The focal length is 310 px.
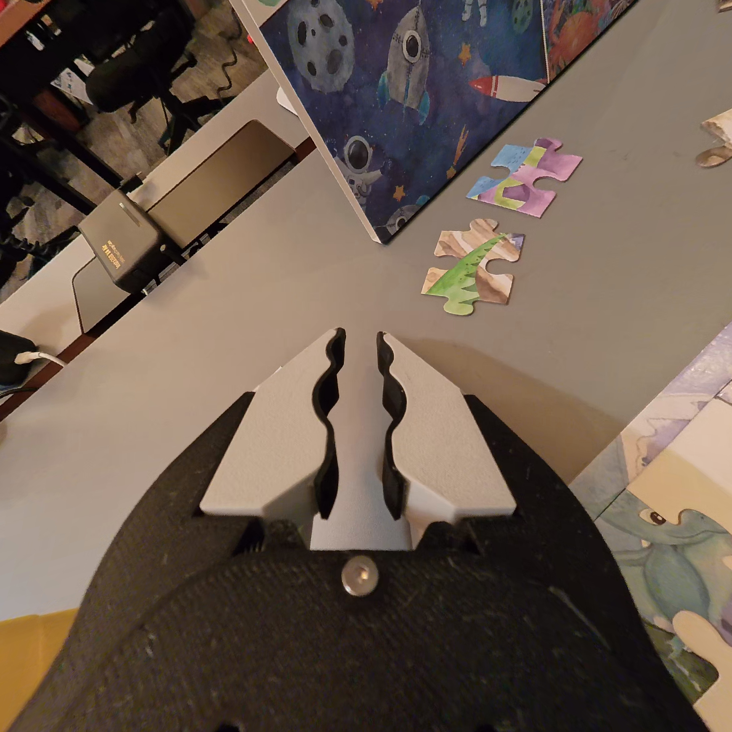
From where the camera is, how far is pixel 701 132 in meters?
0.158

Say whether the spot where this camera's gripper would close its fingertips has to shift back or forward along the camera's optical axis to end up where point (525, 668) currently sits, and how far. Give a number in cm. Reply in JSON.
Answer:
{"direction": "back", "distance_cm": 11.2}

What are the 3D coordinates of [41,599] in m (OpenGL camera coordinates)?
(-0.203, -0.146, -0.192)

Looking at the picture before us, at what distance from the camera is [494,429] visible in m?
0.083

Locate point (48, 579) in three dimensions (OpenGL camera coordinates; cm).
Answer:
(-20.2, -13.6, -19.6)

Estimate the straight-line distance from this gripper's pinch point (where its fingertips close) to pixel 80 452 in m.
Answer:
0.238

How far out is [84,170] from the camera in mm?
2314

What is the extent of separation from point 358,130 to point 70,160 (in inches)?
145.16

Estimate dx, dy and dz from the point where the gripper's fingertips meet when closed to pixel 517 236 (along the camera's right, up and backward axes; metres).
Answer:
(0.085, 0.058, -0.020)

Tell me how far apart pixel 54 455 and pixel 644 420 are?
372 millimetres

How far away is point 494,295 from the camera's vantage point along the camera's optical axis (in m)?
0.165

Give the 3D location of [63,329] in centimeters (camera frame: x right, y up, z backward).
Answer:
(-29.0, 3.5, -29.5)

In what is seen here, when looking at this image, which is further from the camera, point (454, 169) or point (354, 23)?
point (454, 169)

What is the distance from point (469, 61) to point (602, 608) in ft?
0.785

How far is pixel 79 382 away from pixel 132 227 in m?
0.144

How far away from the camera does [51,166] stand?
2541 mm

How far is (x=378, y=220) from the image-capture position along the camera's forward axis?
0.188 m

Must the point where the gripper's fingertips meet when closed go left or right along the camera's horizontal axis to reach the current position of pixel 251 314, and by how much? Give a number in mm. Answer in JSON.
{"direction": "left", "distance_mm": 82}

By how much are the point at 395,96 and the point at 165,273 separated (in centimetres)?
23.9

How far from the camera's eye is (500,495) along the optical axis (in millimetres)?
67

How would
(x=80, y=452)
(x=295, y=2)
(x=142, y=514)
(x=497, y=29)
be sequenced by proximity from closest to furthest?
1. (x=142, y=514)
2. (x=295, y=2)
3. (x=497, y=29)
4. (x=80, y=452)

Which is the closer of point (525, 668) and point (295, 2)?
point (525, 668)

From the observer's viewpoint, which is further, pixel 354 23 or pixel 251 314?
pixel 251 314

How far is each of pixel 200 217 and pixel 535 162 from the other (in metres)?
0.276

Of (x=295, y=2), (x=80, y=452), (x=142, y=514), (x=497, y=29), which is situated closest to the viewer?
(x=142, y=514)

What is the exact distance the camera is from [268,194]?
264 mm

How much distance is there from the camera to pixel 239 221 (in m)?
0.263
